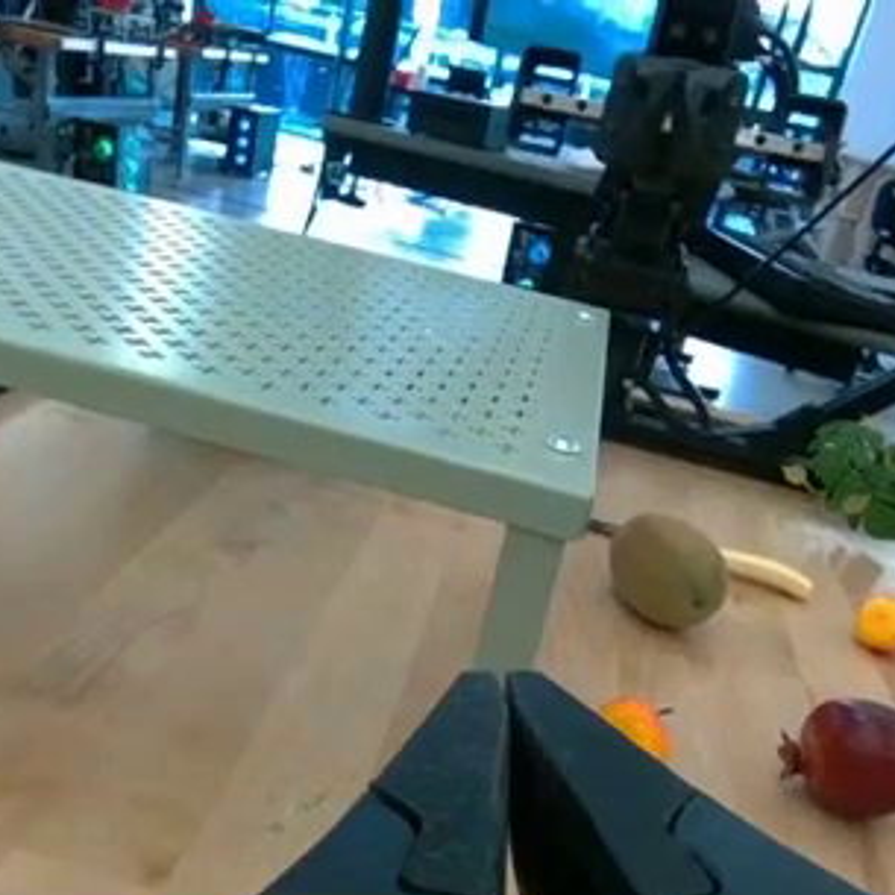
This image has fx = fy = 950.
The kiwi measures 0.056 metres across.
